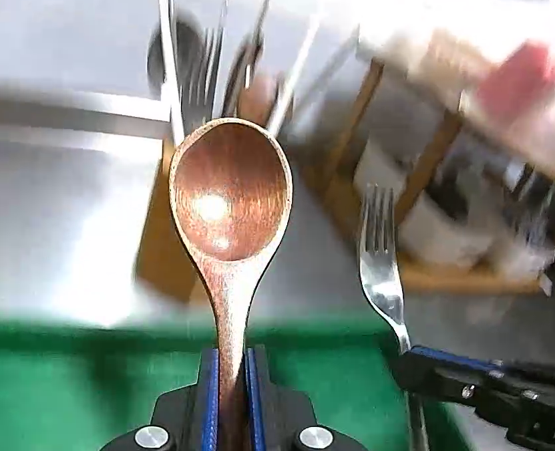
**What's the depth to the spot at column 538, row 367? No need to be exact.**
The depth is 0.17 meters.

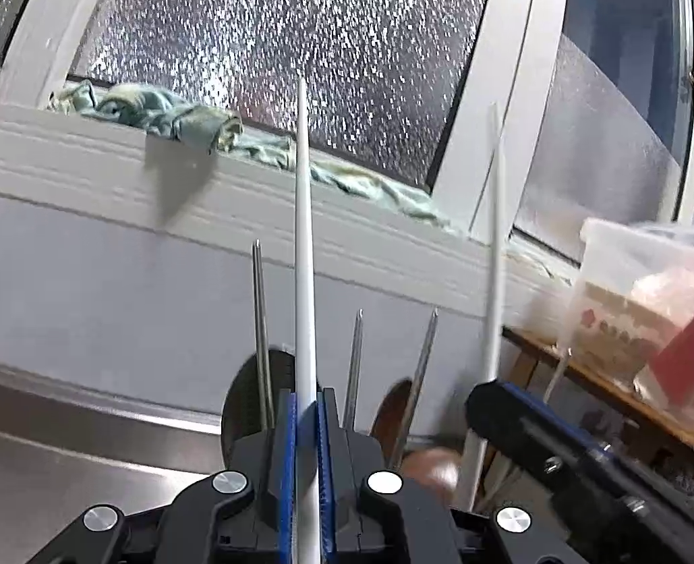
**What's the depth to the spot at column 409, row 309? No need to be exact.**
The depth is 0.36 meters.

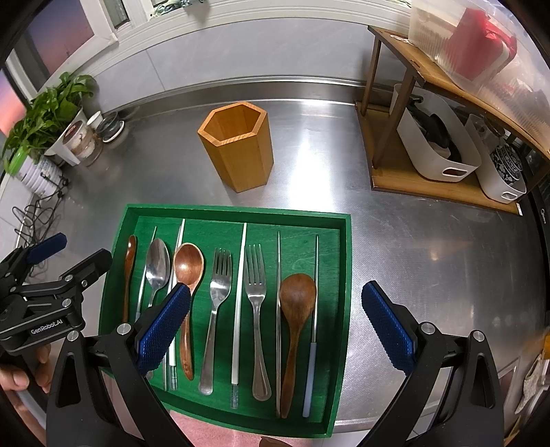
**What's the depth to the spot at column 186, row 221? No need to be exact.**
The depth is 0.28 meters.

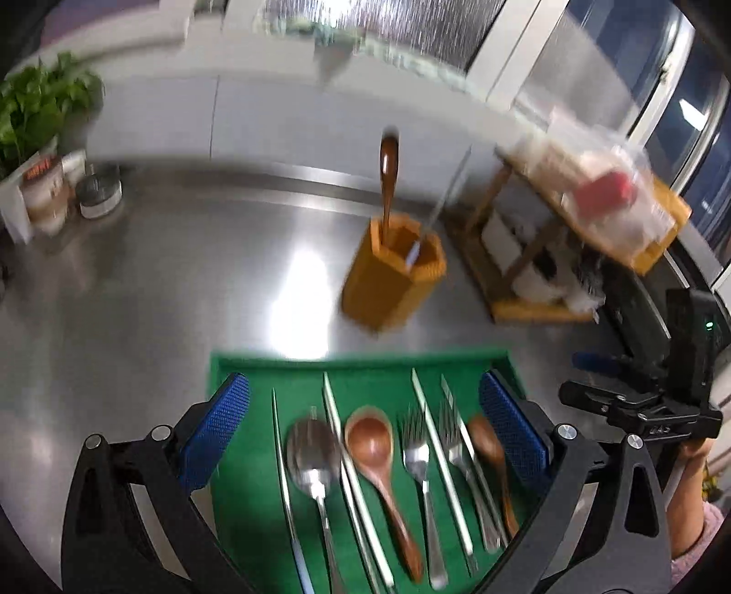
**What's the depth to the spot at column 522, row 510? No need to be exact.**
The depth is 0.21 meters.

